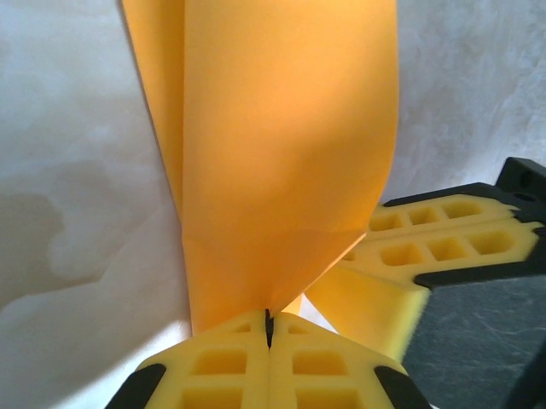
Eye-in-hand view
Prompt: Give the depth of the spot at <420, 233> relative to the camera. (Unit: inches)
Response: Estimated at 4.0 in.

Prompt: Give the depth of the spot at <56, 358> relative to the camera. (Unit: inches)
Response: Estimated at 3.2 in.

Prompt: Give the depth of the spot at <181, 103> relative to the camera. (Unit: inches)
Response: Estimated at 3.4 in.

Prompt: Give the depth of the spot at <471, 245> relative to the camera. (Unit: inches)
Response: Estimated at 3.5 in.

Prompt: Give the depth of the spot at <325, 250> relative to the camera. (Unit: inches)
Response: Estimated at 4.1 in.

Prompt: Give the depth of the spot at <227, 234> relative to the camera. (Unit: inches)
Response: Estimated at 3.7 in.

